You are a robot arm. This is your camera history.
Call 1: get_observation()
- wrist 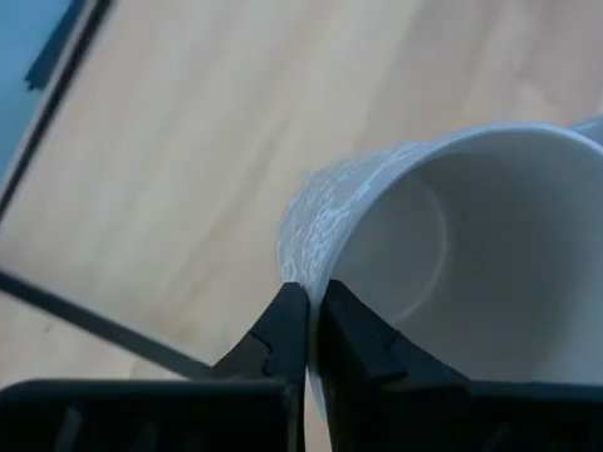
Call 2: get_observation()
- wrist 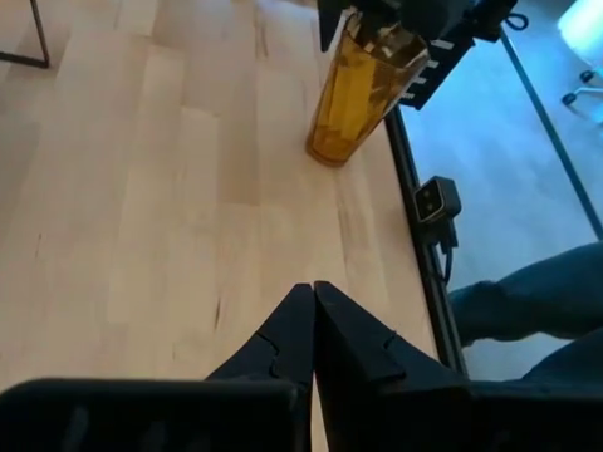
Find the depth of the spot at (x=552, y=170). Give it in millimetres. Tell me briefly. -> Around 2174 millimetres.
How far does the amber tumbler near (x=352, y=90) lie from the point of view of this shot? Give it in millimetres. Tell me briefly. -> 433 millimetres, roughly.
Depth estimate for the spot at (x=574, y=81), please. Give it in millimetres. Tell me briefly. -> Its depth is about 2795 millimetres.
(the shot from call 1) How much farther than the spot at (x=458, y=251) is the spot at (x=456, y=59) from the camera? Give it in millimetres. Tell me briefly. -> 286 millimetres, approximately.
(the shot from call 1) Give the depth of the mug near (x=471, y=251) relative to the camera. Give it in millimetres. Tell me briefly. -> 167 millimetres.
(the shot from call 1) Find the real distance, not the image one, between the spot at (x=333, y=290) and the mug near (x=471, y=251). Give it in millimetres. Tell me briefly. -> Roughly 92 millimetres.
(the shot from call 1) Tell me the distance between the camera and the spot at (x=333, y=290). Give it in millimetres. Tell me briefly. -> The depth is 97 millimetres.
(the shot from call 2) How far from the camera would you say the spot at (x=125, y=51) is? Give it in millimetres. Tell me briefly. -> The spot at (x=125, y=51) sits about 514 millimetres away.
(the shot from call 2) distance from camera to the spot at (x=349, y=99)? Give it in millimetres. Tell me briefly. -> Roughly 442 millimetres from the viewpoint.
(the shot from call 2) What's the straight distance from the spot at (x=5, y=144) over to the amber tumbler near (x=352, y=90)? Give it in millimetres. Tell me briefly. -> Close to 363 millimetres.
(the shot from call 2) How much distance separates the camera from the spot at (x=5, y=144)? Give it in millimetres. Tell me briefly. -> The camera is 395 millimetres from the spot at (x=5, y=144).
